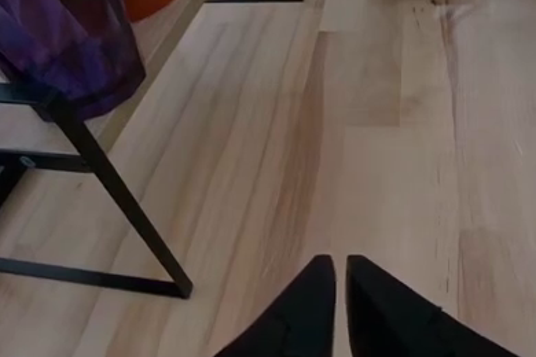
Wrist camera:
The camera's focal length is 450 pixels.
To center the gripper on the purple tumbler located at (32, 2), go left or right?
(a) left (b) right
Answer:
a
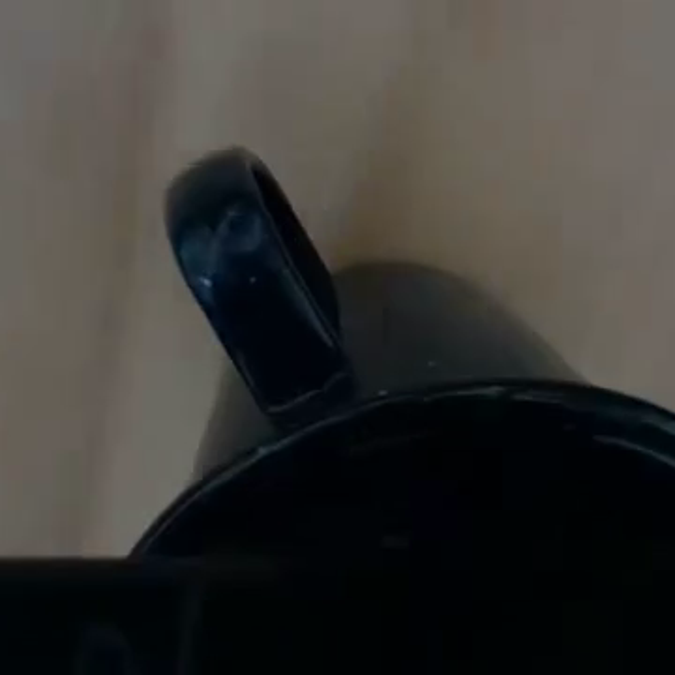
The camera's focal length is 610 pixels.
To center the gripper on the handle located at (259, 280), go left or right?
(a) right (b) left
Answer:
b
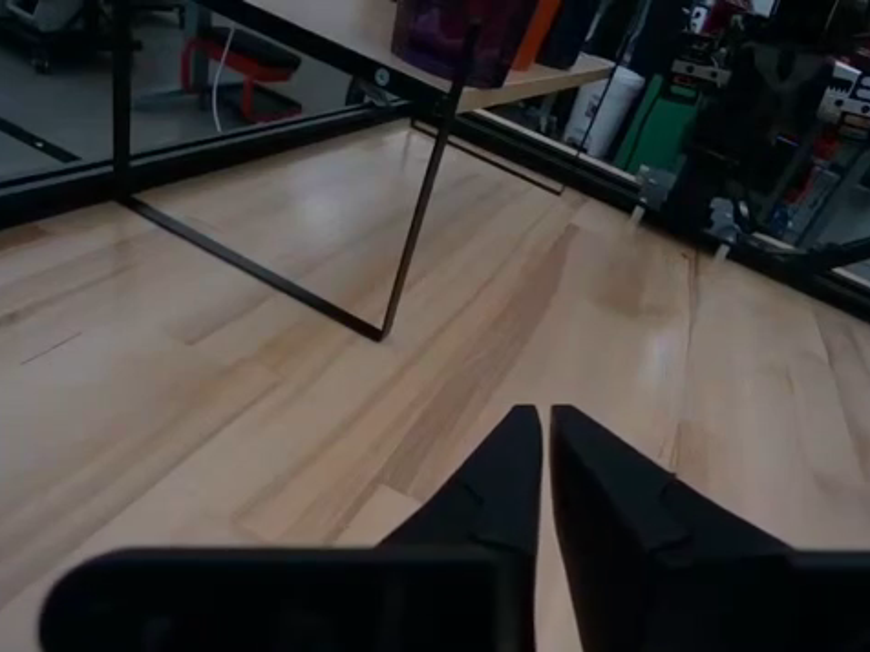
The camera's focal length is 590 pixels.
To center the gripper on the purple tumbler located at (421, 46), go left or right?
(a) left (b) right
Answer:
a
